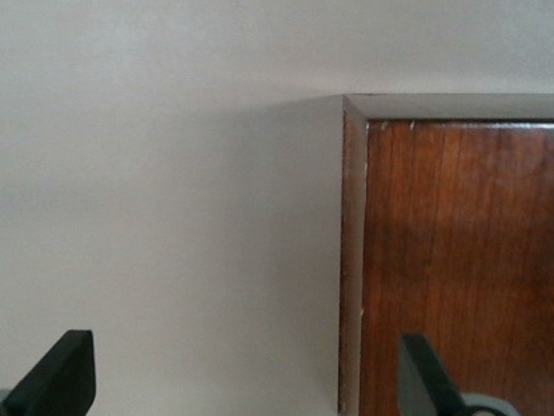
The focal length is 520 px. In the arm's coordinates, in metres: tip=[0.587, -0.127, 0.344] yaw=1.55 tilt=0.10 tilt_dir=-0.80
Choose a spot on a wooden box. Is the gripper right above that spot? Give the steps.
Wooden box: pixel (521, 231)
Spot straight below the gripper: (292, 171)
Error right in the image: about 0.139 m
Error up in the image: about 0.001 m
Image right, in the arm's axes = (cos(yaw), sin(yaw)) = (cos(1.55), sin(1.55)) = (0.021, 1.000)
Image up, in the arm's axes = (-sin(yaw), cos(yaw)) = (-1.000, 0.021)
Move = error right * image right + error up * image up = 0.139 * (0.021, 1.000) + 0.001 * (-1.000, 0.021) = (0.002, 0.139) m
Target = tip + move = (0.587, -0.127) + (0.002, 0.139) = (0.589, 0.012) m
Length of the move = sqrt(0.002^2 + 0.139^2) = 0.139 m
Lined up (within 0.02 m)? 0.139 >= 0.02, so no
